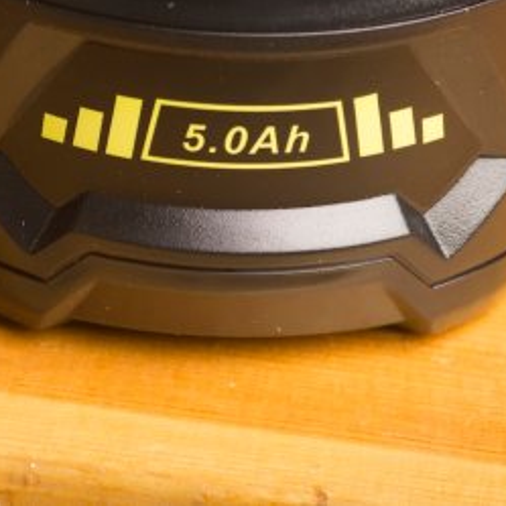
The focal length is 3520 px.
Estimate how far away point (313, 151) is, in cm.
43.4
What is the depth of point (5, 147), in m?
0.446
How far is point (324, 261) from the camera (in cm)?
44.0
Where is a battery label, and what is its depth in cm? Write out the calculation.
Pixel: (244, 131)
Opposite edges: (41, 131), (444, 131)
Size in pixels = 444 - 41 = 403 px
Physical size ≈ 5.0 cm
Distance from the camera = focal length × physical size / size in pixels = 3520 × 5.0 / 403 = 43.7 cm
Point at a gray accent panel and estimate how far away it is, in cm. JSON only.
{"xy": [238, 224], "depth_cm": 43.9}
